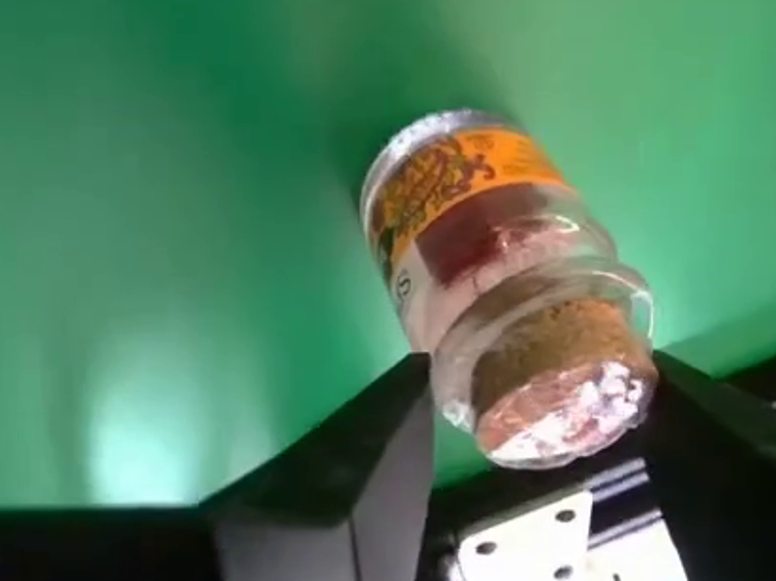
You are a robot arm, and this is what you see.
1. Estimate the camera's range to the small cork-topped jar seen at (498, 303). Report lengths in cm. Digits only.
9.4
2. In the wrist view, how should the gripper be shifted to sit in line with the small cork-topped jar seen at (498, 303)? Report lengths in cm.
left: 0.6 / up: 2.0
